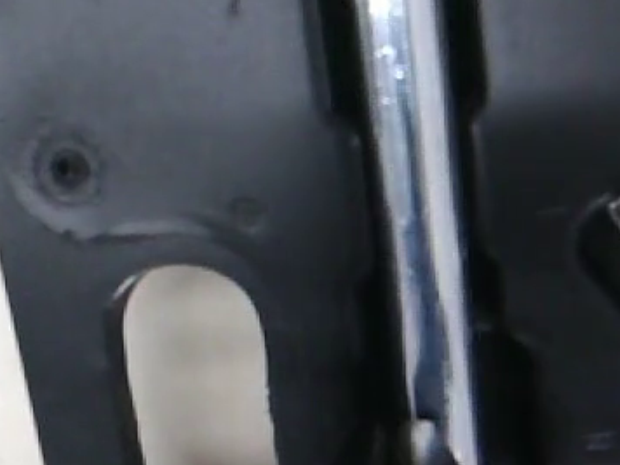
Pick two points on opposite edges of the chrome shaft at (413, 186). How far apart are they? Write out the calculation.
True size: about 1.0 cm
Edge pixels: (382, 190), (456, 181)
Apparent size = sqrt((456 - 382)^2 + (190 - 181)^2) = 75 px
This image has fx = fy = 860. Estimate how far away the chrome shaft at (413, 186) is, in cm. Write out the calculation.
Distance from the camera = focal length * true size / apparent size = 860 * 1.0 / 75 = 11.5 cm
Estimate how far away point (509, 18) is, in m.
0.111
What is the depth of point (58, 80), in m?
0.114
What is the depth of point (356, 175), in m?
0.113
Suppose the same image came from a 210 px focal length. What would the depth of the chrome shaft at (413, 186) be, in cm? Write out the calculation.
Distance from the camera = focal length * true size / apparent size = 210 * 1.0 / 75 = 2.8 cm
